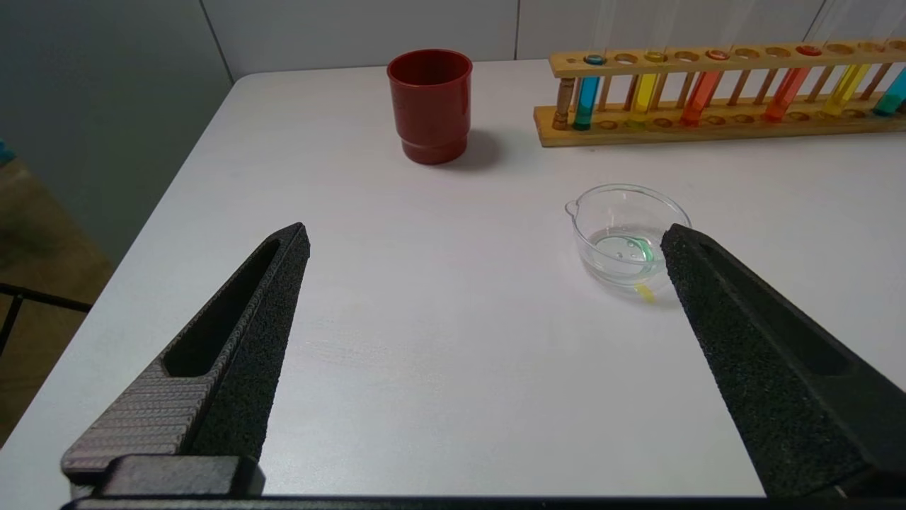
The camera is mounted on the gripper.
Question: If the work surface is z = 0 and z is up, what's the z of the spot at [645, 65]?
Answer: 8.4 cm

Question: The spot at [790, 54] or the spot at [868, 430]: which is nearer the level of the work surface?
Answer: the spot at [790, 54]

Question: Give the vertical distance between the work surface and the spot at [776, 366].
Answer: 21.2 cm

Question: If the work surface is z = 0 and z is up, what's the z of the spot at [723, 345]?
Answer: 19.9 cm

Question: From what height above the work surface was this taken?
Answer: 28.5 cm

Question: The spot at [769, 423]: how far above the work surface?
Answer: 20.4 cm

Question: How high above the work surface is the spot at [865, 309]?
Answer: 0.0 cm

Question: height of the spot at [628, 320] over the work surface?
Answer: 0.0 cm

